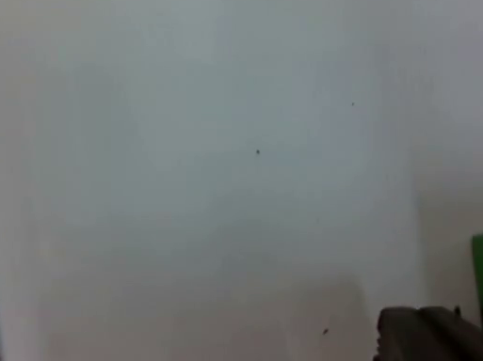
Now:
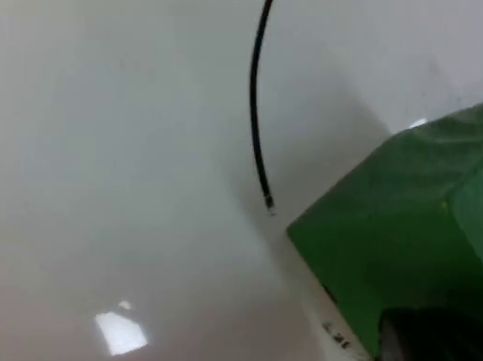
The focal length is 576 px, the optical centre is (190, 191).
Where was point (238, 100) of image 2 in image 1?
out of view
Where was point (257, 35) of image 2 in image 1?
out of view
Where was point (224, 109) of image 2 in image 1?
out of view
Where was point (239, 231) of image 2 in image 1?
out of view
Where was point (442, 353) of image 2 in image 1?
on the gripper
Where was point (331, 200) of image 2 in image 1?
out of view
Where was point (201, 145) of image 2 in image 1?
out of view
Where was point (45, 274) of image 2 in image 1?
out of view
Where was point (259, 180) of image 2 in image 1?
out of view
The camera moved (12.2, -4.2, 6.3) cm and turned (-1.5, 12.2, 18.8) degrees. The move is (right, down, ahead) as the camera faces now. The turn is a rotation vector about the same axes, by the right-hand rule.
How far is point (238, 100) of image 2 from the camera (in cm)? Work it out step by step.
In image 1: out of view, so can't triangulate
Estimated depth ≈ 15.4 cm
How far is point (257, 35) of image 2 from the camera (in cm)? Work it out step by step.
In image 1: out of view, so can't triangulate
Estimated depth ≈ 15.9 cm
